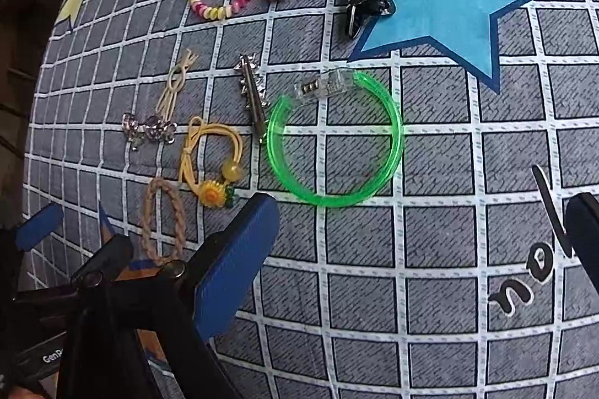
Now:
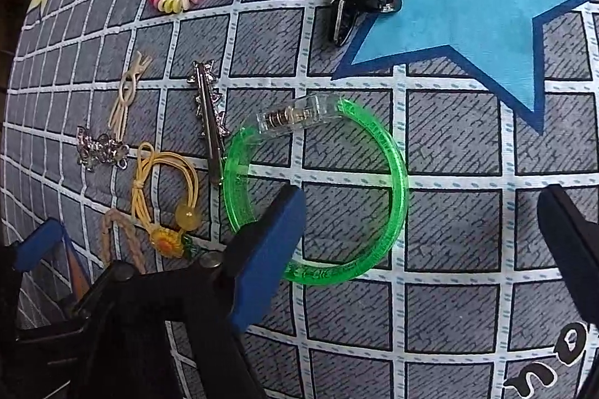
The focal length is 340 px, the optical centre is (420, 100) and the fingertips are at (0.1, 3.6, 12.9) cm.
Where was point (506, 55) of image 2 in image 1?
[472, 40]
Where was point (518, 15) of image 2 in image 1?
[479, 13]
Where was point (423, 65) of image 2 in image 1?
[411, 50]
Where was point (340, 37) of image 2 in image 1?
[353, 32]
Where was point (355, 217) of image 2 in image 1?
[366, 157]
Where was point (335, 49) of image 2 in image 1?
[349, 41]
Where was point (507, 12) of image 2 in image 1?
[472, 11]
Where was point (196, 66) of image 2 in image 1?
[241, 58]
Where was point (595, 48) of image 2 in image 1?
[538, 32]
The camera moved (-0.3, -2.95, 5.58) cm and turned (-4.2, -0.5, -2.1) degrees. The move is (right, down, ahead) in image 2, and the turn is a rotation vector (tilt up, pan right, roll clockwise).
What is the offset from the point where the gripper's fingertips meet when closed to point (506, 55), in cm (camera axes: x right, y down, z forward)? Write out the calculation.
Same point in image 1: (472, 40)
Lens distortion: small
With the camera's turn undone = (472, 40) rotated by (4.2, 0.5, 2.1) degrees = (479, 16)
Disparity in y = 16 − 55 = -39 px
Pixels from centre = 16 − 100 = -84 px
Depth = (focal length × move down − pixels from centre × move ahead) / disparity = (340 × (-2.95) − (-84) × 5.58) / (-39) = (-1003 − (-468.72)) / (-39) = -534.28 / (-39) = 13.7 cm
Right of the camera = (x − centre x) × depth / focal length = (506 − 420) × 13.7 / 340 = 3.5 cm
Down from the camera = (y − centre y) × depth / focal length = (55 − 100) × 13.7 / 340 = -1.8 cm
From the fingertips = (right, down, depth) − fingertips = (3.5, -1.8, 13.7) − (0.1, 3.6, 12.9) = (3.4, -5.4, 0.8) cm
Between the fingers? no
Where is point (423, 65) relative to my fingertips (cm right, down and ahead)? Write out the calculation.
Same point in image 1: (411, 50)
Lens distortion: small
With the camera's turn undone = (411, 50) rotated by (4.2, 0.5, 2.1) degrees = (416, 24)
Disparity in y = 24 − 65 = -41 px
Pixels from centre = 24 − 100 = -76 px
Depth = (focal length × move down − pixels from centre × move ahead) / disparity = (340 × (-2.95) − (-76) × 5.58) / (-41) = (-1003 − (-424.08)) / (-41) = -578.92 / (-41) = 14.1 cm
Right of the camera = (x − centre x) × depth / focal length = (423 − 420) × 14.1 / 340 = 0.1 cm
Down from the camera = (y − centre y) × depth / focal length = (65 − 100) × 14.1 / 340 = -1.5 cm
From the fingertips = (right, down, depth) − fingertips = (0.1, -1.5, 14.1) − (0.1, 3.6, 12.9) = (0.0, -5.1, 1.2) cm
Between the fingers? no
